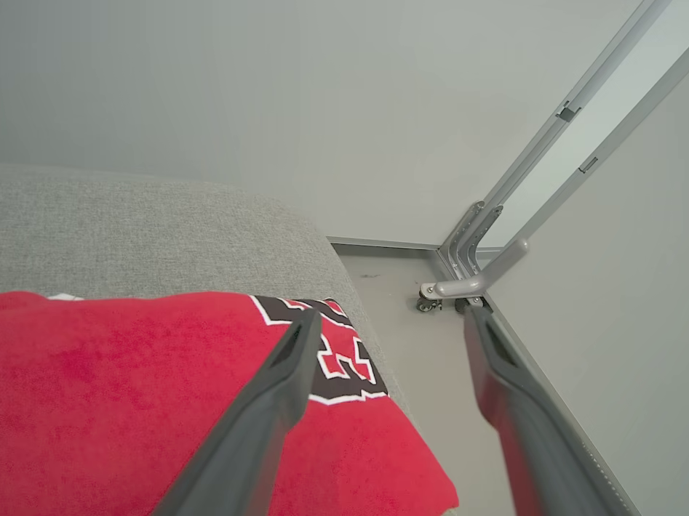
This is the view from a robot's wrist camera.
Can you estimate how far the garment at pixel (66, 388) is from the surface at (63, 256)? Roughly is fine.
5 inches

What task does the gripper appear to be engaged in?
The gripper appears to be approaching a red cloth on a grey surface in order to handle it.

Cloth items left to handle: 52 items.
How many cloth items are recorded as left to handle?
52 items

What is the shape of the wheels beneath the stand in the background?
Round

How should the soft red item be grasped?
Pinch an edge gently and lift slowly.

